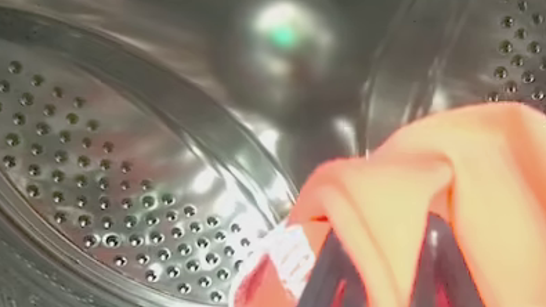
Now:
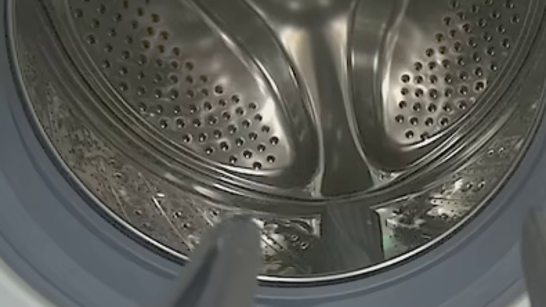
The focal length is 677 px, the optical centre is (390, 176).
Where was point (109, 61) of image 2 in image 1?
[38, 185]
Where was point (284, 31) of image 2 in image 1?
[266, 131]
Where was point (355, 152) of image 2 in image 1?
hidden
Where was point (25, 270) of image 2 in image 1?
out of view
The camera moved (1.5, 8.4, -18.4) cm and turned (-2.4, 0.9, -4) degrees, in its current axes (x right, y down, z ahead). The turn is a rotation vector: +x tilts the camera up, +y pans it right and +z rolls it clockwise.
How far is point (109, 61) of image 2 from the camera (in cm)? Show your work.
Match in image 1: (38, 185)
Lens distortion: small
Without the rotation = (38, 185) rotated by (2.4, -0.9, 4) degrees = (25, 131)
Disparity in x = 25 - 109 = -84 px
Pixels from centre = 25 - 390 = -365 px
Depth = (focal length * move right - pixels from centre * move ahead) / disparity = (677 * 1.5 - (-365) * (-18.4)) / (-84) = (1015.5 - 6716) / (-84) = -5700.5 / (-84) = 67.9 cm
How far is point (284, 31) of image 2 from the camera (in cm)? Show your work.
Match in image 1: (266, 131)
Lens distortion: small
Without the rotation = (266, 131) rotated by (2.4, -0.9, 4) degrees = (259, 93)
Disparity in y = 93 - 31 = 62 px
Pixels from centre = 93 - 176 = -83 px
Depth = (focal length * move down - pixels from centre * move ahead) / disparity = (677 * 8.4 - (-83) * (-18.4)) / 62 = (5686.8 - 1527.2) / 62 = 4159.6 / 62 = 67.1 cm
